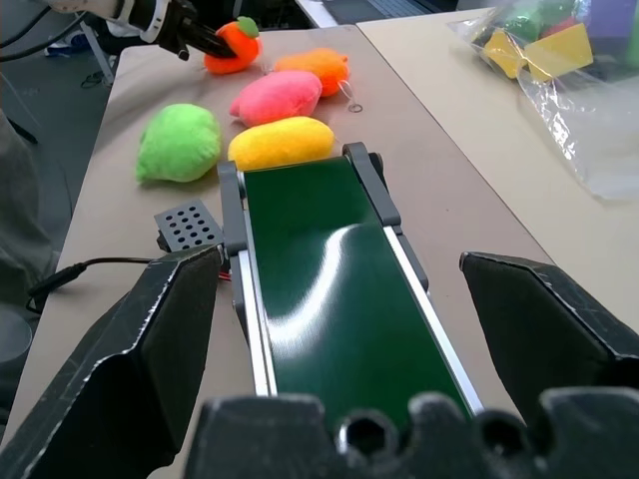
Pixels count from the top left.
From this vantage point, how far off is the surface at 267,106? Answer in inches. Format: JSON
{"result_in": 16.0}
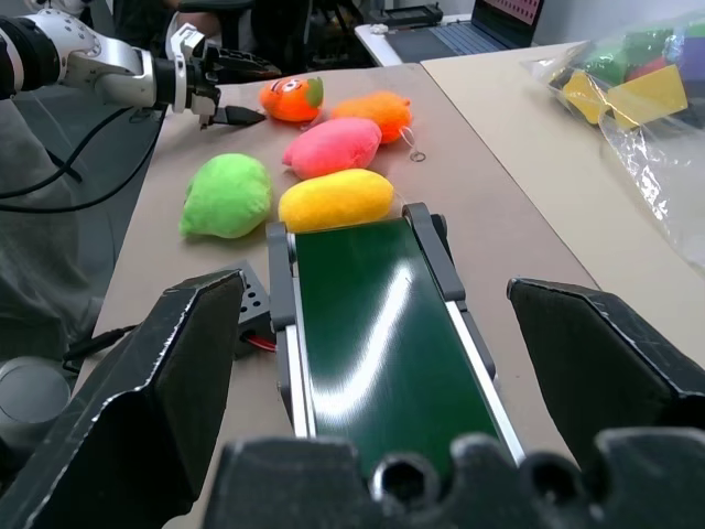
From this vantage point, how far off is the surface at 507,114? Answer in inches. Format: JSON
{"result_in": 21.6}
